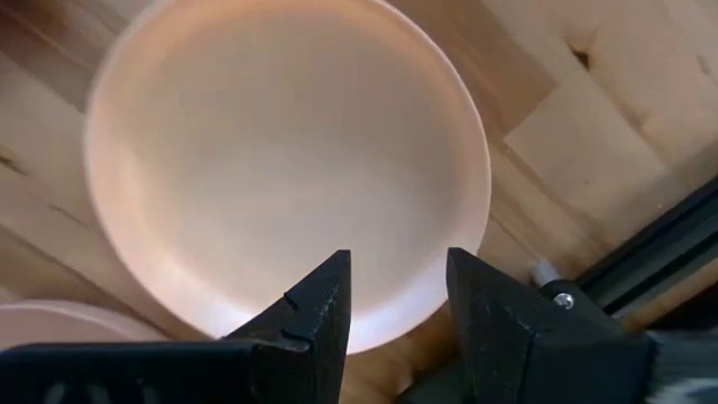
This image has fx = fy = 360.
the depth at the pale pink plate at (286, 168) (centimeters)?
Its depth is about 18.6 cm.
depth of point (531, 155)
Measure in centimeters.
Approximately 17.8 cm.
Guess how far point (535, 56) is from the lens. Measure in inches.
Its depth is about 6.4 in.
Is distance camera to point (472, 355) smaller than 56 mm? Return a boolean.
False
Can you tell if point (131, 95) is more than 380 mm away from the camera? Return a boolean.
False
